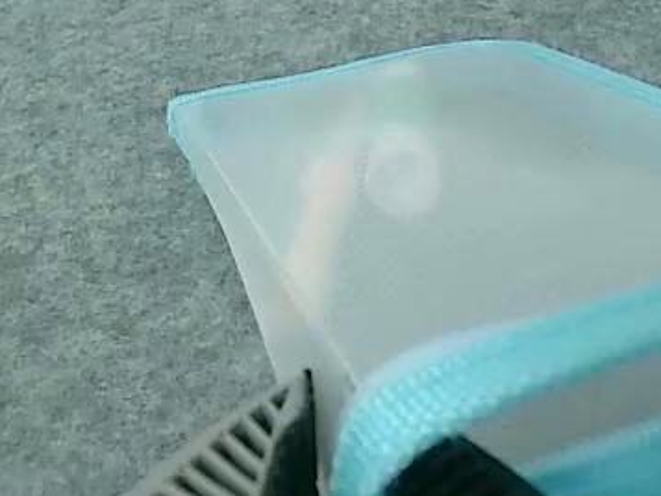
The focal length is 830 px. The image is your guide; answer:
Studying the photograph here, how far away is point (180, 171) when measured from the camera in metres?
0.27

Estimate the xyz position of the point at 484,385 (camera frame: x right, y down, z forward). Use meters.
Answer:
(0.020, 0.018, 0.105)

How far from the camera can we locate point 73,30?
312 mm

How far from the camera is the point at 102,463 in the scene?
0.22 meters

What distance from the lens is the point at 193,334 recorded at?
0.766 feet

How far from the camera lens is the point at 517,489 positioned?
9.7 cm

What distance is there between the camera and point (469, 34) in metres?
0.29

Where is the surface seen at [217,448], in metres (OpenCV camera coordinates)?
(-0.014, 0.026, 0.109)

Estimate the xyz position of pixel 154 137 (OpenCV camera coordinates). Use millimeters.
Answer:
(-56, -35, 277)

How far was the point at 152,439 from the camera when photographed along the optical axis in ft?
0.71

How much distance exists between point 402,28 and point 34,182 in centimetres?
13.2

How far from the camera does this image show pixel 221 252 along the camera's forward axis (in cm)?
24.8

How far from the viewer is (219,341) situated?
0.23 metres

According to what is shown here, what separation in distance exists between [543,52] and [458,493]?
0.20 metres

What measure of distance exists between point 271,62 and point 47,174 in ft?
0.27

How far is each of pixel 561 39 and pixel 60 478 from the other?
204mm
